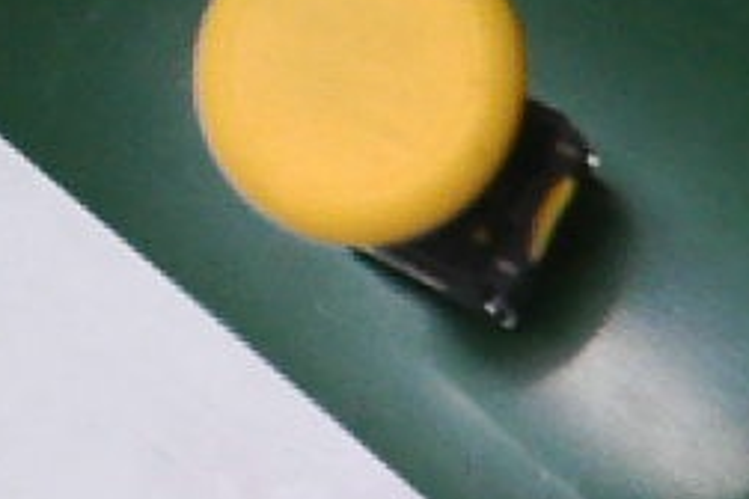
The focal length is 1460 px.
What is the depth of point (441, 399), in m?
0.24
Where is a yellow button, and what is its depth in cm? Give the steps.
Position in the image: (364, 43)
Edge pixels: (194, 75), (524, 75)
Apparent size = 524 - 194 = 330 px
Physical size ≈ 3.3 cm
Distance = focal length * physical size / apparent size = 1460 * 3.3 / 330 = 14.6 cm
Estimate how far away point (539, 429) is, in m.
0.23
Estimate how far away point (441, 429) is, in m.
0.24
